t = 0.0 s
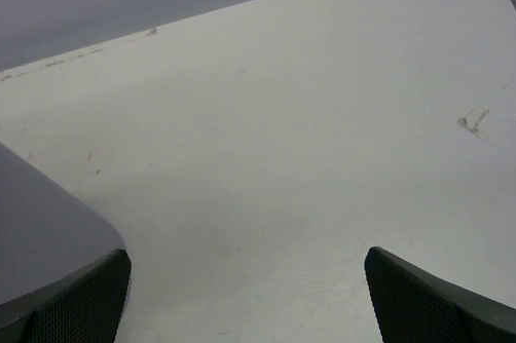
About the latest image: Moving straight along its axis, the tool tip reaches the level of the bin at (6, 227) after 2.7 inches.
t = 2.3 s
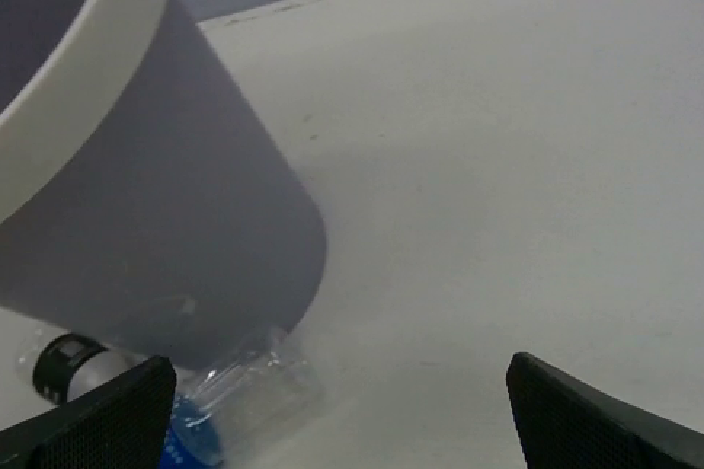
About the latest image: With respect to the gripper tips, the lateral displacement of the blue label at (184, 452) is 4.4 inches left.
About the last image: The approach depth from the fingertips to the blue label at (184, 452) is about 3.2 inches.
